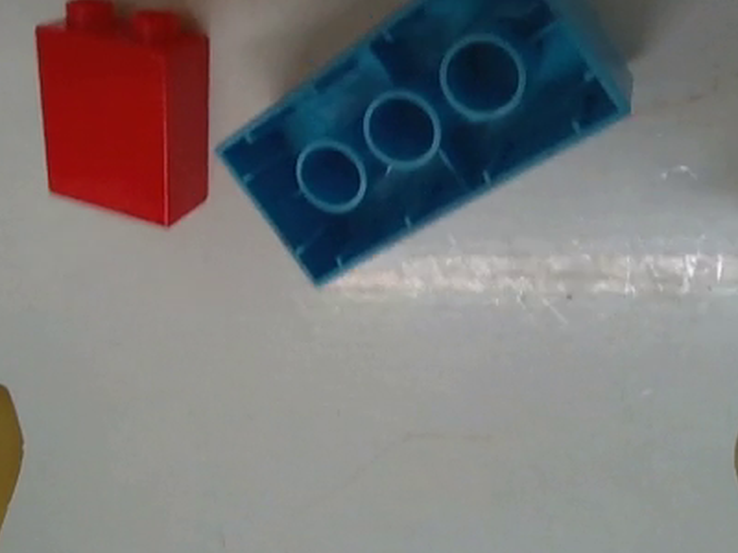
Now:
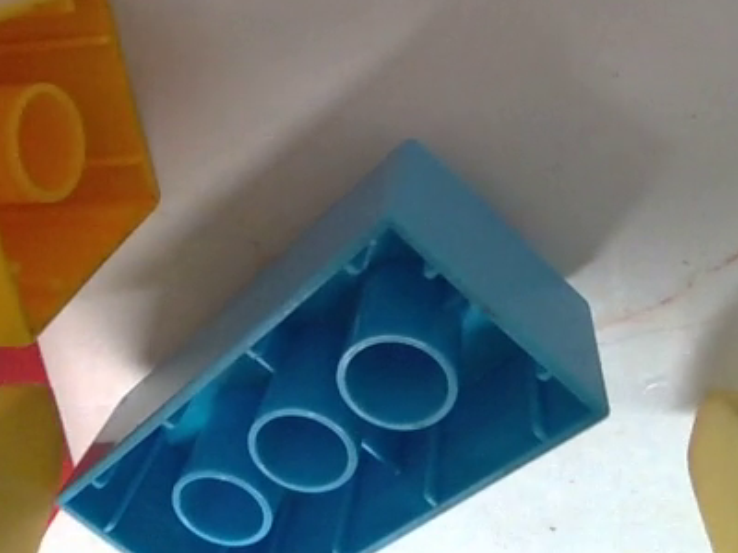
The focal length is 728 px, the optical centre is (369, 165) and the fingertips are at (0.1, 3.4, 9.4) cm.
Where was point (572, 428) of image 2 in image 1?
[601, 122]
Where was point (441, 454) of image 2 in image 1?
[503, 157]
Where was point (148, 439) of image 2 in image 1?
[292, 108]
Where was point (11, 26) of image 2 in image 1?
out of view
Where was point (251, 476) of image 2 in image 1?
[359, 148]
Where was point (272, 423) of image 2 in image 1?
[385, 103]
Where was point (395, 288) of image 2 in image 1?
[497, 10]
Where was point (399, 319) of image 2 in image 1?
[495, 29]
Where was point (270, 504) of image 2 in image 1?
[367, 173]
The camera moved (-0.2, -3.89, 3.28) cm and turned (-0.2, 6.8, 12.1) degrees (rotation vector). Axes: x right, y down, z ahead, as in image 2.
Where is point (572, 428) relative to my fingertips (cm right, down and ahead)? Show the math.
Same point in image 1: (601, 122)
Lens distortion: small
Without the rotation = (601, 122) rotated by (0.2, -6.8, -12.1) degrees = (496, 83)
Shift in y = 83 - 428 = -345 px
Pixels from centre = 83 - 165 = -82 px
Depth = (focal length * move down - pixels from centre * move ahead) / shift = (728 * (-3.89) - (-82) * 3.28) / (-345) = (-2831.92 - (-268.96)) / (-345) = -2562.96 / (-345) = 7.4 cm
Right of the camera = (x - centre x) * depth / focal length = (572 - 369) * 7.4 / 728 = 2.1 cm
Down from the camera = (y - centre y) * depth / focal length = (428 - 165) * 7.4 / 728 = 2.7 cm
Offset = (right, down, depth) - fingertips = (2.1, 2.7, 7.4) - (0.1, 3.4, 9.4) = (2.0, -0.7, -2.0) cm
Between the fingers? maybe
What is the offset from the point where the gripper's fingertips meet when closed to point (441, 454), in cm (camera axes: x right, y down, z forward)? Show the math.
Same point in image 1: (503, 157)
Lens distortion: small
Without the rotation = (503, 157) rotated by (0.2, -6.8, -12.1) degrees = (411, 136)
Shift in y = 136 - 454 = -318 px
Pixels from centre = 136 - 165 = -29 px
Depth = (focal length * move down - pixels from centre * move ahead) / shift = (728 * (-3.89) - (-29) * 3.28) / (-318) = (-2831.92 - (-95.12)) / (-318) = -2736.8 / (-318) = 8.6 cm
Right of the camera = (x - centre x) * depth / focal length = (441 - 369) * 8.6 / 728 = 0.9 cm
Down from the camera = (y - centre y) * depth / focal length = (454 - 165) * 8.6 / 728 = 3.4 cm
Offset = (right, down, depth) - fingertips = (0.9, 3.4, 8.6) - (0.1, 3.4, 9.4) = (0.8, 0.0, -0.8) cm
Between the fingers? yes
